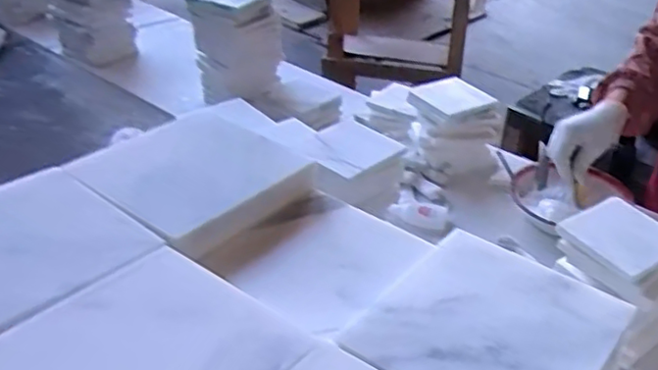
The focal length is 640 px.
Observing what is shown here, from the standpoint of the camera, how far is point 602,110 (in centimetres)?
88.6

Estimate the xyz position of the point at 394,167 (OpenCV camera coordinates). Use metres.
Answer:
(0.084, -0.020, 0.765)

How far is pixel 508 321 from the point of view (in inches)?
10.42

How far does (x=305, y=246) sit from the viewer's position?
1.183 ft

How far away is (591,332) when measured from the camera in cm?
26.0

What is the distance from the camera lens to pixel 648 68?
97.8cm

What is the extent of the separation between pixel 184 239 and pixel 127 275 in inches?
1.39

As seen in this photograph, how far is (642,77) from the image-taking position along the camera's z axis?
0.936 m

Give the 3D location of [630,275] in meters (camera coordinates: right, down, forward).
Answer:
(0.294, 0.089, 0.577)

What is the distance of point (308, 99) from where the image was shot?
3.572ft

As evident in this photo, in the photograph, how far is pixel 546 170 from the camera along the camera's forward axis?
3.037 feet

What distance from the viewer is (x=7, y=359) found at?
269 millimetres

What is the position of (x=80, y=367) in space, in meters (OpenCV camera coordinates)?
(-0.092, 0.071, 0.263)
